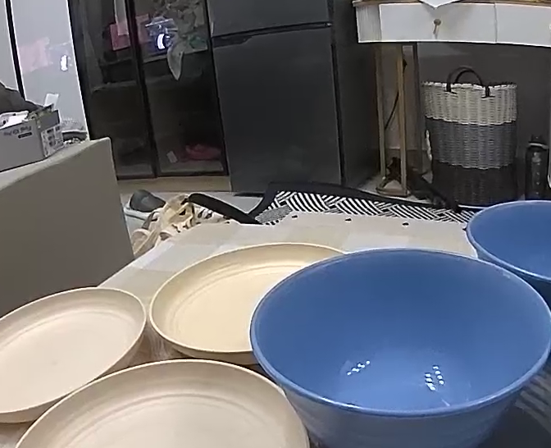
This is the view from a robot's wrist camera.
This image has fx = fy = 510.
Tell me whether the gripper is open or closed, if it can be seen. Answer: Can't tell, no gripper is visible
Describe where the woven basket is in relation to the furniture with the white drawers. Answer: The woven basket is on the floor under the furniture with the white drawers.
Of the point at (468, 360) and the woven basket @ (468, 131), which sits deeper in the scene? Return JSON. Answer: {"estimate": "woven basket @ (468, 131)"}
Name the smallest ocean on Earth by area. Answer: The Arctic Ocean is the smallest ocean on Earth by area.
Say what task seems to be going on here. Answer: Possibly arranging or sorting tableware
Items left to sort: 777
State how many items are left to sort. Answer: 777 items
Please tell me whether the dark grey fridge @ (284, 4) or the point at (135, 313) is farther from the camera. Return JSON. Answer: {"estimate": "dark grey fridge @ (284, 4)"}
